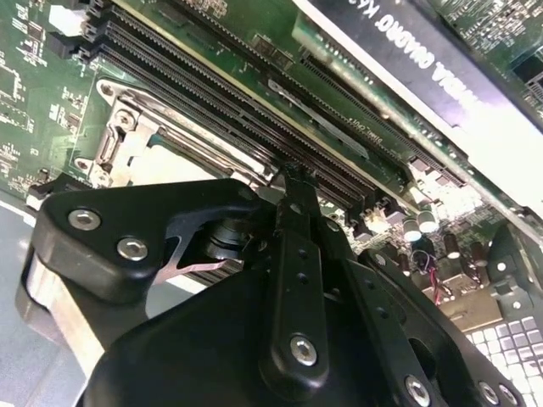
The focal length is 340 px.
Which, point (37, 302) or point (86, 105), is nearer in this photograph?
point (37, 302)

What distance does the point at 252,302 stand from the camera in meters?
0.076

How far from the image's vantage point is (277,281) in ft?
0.253

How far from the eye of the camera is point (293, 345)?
0.062 m

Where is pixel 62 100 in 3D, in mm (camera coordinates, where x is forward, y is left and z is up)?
(155, 97, 47)

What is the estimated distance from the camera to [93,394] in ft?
0.162

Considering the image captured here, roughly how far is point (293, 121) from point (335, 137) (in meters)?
0.020

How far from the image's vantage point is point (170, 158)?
0.527 feet

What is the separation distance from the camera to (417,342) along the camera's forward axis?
91 mm

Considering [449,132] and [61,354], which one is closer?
[449,132]

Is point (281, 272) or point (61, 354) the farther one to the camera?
point (61, 354)

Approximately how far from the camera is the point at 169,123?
15.2 cm

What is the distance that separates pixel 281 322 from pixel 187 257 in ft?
0.155

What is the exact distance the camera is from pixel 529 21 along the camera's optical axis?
0.350ft

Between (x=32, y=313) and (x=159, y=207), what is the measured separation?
0.037 meters

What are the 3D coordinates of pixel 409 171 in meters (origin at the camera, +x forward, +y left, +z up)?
(0.147, -0.061, 0.013)

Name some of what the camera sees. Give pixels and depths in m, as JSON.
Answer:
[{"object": "black graphics card", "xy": [441, 76], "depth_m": 0.056}]

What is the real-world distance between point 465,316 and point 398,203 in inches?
3.13
